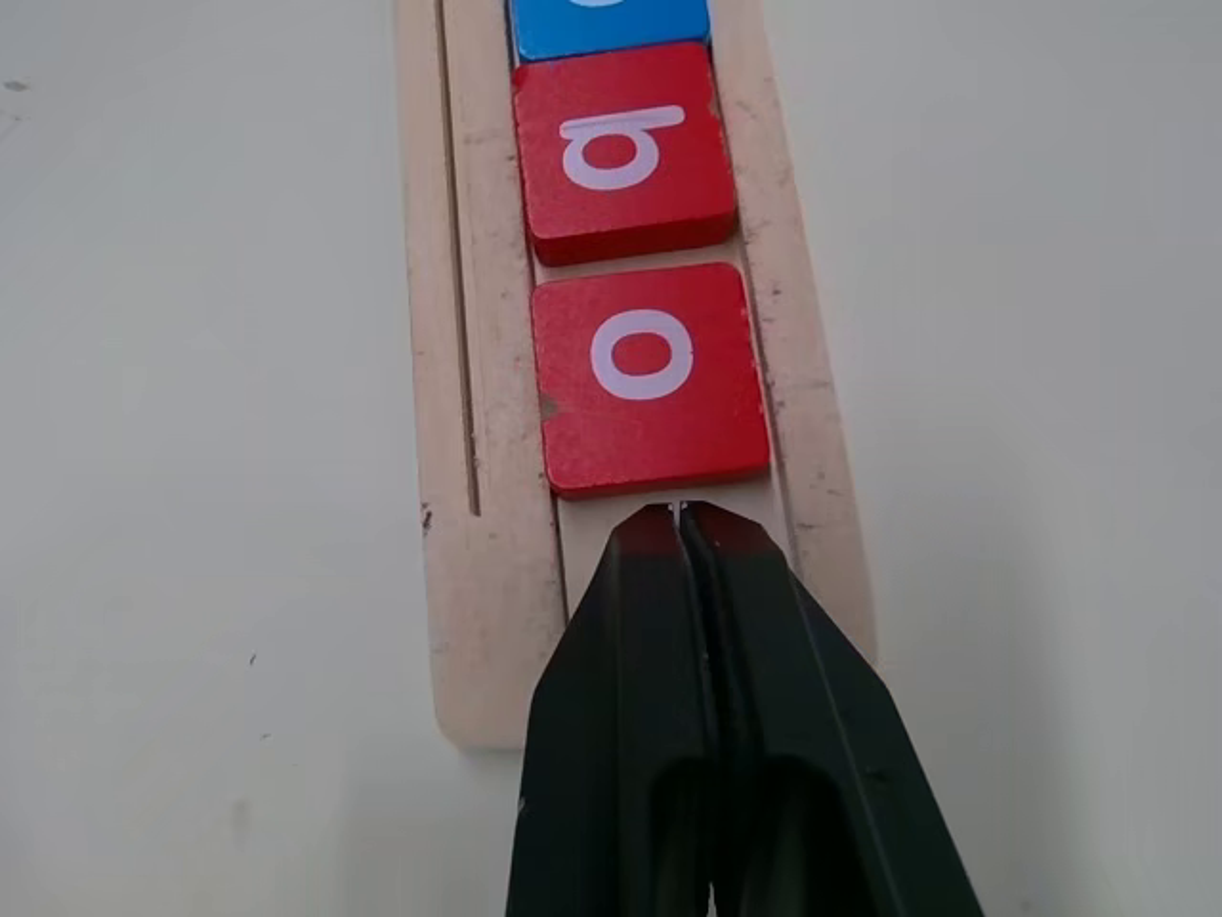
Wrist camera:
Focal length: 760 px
Judging by the image, how wide do you think the red tile at (x=621, y=142) is? Measure in mm. Leave out the unit. -> 30
The red tile at (x=621, y=142) — depth? Measure in mm. Leave out the unit. -> 111
